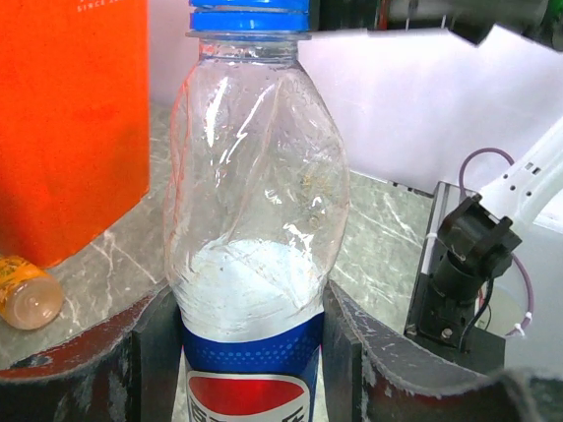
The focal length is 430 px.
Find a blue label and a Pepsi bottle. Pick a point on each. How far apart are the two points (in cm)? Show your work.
Blue label: at (250, 380), depth ≈ 12.4 cm
Pepsi bottle: at (256, 196), depth ≈ 10.7 cm
Offset in the image plane ≈ 5.2 cm
Depth offset = 12.4 - 10.7 = 1.7 cm
Total distance = √(offset in the image plane² + depth offset²) = √(5.2² + 1.7²) = 5.5 cm
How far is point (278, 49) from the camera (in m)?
0.105
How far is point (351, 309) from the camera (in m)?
0.111
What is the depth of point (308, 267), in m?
0.119
